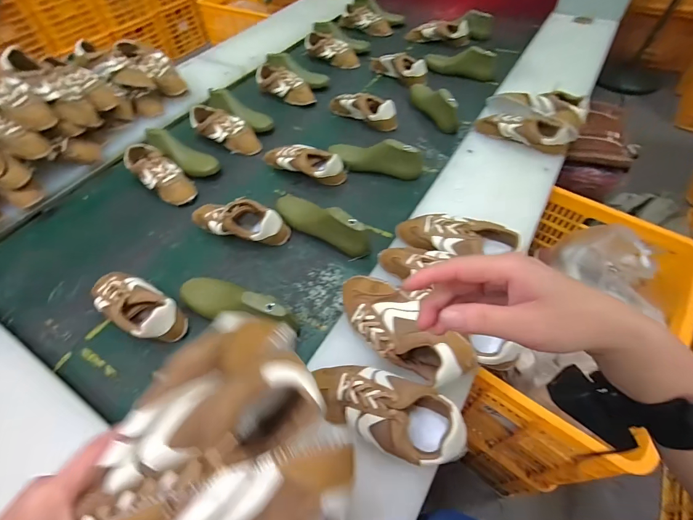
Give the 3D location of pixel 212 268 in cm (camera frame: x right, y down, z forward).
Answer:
(-30.3, 2.0, 78.5)

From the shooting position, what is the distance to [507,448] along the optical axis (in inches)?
33.20

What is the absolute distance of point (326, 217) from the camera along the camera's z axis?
73.7cm

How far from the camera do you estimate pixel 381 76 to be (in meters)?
1.273

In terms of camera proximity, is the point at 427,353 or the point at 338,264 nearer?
the point at 427,353

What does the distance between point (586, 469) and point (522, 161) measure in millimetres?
669

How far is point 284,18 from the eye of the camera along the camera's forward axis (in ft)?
5.394

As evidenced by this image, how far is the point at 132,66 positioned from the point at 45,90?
0.865 feet

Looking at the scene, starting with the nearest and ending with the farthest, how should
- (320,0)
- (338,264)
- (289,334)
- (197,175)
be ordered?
(289,334), (338,264), (197,175), (320,0)

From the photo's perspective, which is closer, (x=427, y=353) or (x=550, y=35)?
(x=427, y=353)

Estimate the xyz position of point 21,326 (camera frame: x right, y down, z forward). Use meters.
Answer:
(-0.666, 0.137, 0.714)

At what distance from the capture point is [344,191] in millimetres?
921

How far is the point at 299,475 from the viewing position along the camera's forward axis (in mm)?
292

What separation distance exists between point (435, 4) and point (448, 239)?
1.469 metres

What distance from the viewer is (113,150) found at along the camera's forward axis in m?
1.013

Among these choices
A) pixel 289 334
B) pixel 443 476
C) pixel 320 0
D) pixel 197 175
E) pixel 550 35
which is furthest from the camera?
pixel 320 0

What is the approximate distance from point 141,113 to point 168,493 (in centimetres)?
117.1

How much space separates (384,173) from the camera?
952 millimetres

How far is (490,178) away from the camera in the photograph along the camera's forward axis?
31.62 inches

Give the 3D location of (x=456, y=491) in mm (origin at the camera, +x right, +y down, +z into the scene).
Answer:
(354, 749, 1122)

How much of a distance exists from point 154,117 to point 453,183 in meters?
0.936

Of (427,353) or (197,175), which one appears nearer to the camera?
(427,353)

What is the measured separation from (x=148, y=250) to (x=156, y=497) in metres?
0.692
